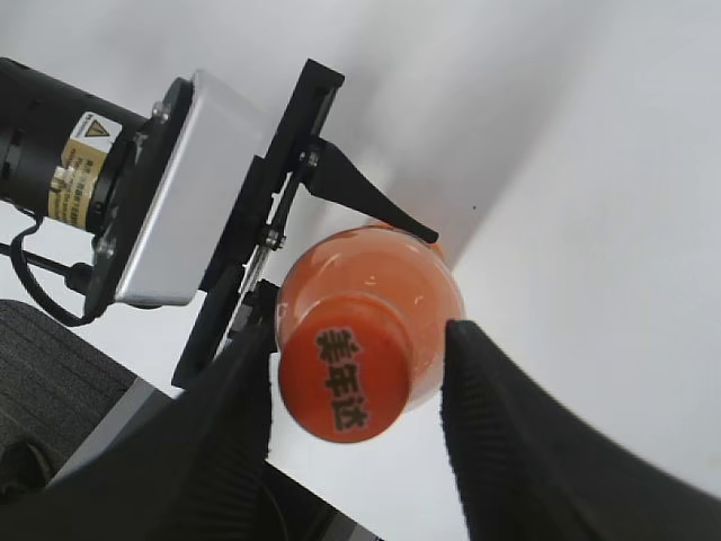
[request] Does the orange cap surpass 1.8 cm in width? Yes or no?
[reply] yes
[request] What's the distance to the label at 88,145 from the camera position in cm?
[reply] 22.3 cm.
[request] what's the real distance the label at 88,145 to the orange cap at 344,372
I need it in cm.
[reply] The distance is about 16.3 cm.
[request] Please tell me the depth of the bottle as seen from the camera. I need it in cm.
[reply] Around 13.0 cm.
